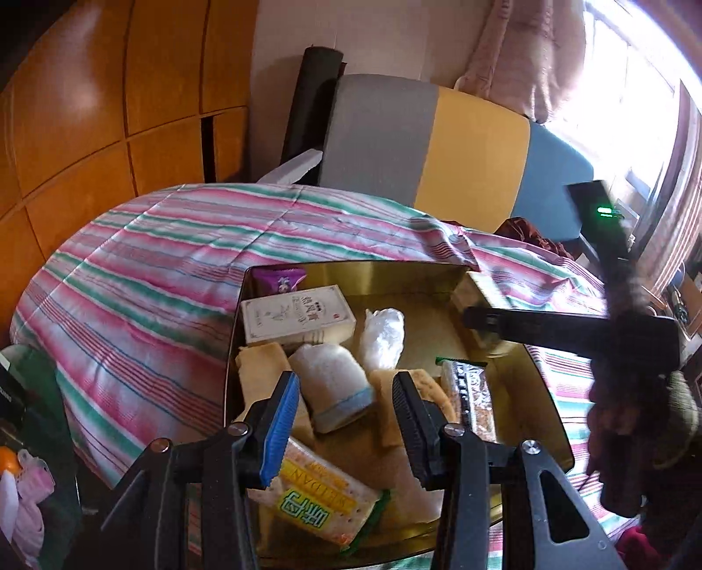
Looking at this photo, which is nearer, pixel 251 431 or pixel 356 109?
pixel 251 431

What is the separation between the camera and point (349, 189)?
3.293 ft

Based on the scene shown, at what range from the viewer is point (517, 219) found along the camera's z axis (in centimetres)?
69.0

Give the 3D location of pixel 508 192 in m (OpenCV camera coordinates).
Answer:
(0.636, -0.445, 0.847)

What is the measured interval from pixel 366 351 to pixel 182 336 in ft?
0.686

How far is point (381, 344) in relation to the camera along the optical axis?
0.835ft

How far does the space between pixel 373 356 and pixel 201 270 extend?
0.278 m

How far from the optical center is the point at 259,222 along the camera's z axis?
1.504ft

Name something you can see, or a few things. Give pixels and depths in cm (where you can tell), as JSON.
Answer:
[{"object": "rolled white cloth", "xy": [329, 386], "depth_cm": 20.6}, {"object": "gold box", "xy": [395, 274], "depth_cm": 33.2}, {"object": "clear-wrapped ball", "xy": [381, 333]}, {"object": "white carton", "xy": [295, 315], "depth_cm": 24.5}, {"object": "purple packet", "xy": [281, 281], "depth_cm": 28.5}, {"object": "biscuit pack", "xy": [320, 500], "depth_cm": 14.3}]

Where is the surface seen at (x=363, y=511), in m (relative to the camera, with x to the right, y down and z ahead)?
(0.013, 0.146, 0.152)

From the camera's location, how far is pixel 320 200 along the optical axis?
1.678 feet

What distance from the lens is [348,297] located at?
342mm

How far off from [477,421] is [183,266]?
42.7 centimetres

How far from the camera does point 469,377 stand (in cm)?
24.5

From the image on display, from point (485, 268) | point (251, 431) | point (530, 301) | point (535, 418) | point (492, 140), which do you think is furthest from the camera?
point (492, 140)

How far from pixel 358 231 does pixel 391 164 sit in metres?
0.624

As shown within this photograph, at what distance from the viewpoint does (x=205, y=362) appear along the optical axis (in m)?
0.253

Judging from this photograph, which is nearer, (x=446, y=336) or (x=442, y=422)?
(x=442, y=422)
